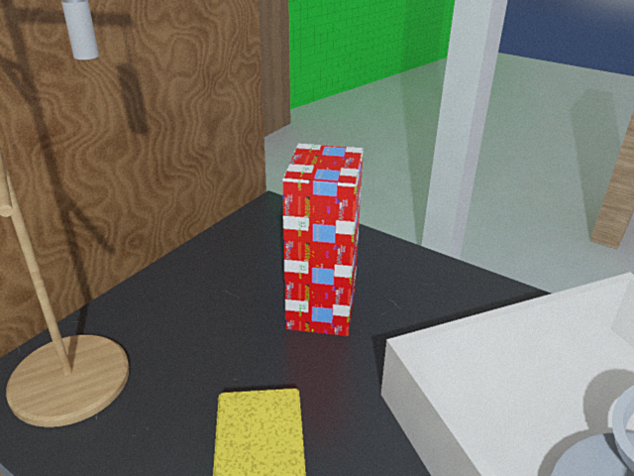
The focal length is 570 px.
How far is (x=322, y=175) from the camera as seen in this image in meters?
0.554

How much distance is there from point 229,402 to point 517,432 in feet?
0.890

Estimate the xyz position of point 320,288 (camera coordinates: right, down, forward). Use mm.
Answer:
(4, 54, 613)

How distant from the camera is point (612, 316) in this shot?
0.645 meters

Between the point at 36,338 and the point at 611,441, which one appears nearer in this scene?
the point at 611,441

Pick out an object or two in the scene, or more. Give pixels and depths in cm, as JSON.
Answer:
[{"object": "box", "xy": [321, 236], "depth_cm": 57.6}]

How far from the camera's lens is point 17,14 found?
52.5cm

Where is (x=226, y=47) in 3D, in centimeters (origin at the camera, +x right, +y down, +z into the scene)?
(-12.1, -25.5, 76.2)

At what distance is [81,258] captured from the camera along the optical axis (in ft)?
2.222

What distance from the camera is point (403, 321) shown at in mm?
667

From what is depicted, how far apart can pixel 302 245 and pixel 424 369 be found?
174 mm

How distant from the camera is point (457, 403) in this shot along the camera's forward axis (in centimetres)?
56.4

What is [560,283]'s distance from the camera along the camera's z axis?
218.4 centimetres

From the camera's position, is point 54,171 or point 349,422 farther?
point 54,171

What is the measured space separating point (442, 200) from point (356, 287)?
140.7 centimetres

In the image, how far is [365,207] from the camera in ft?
8.658

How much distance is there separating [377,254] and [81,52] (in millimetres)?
467

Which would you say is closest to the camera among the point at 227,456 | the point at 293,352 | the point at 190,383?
the point at 227,456
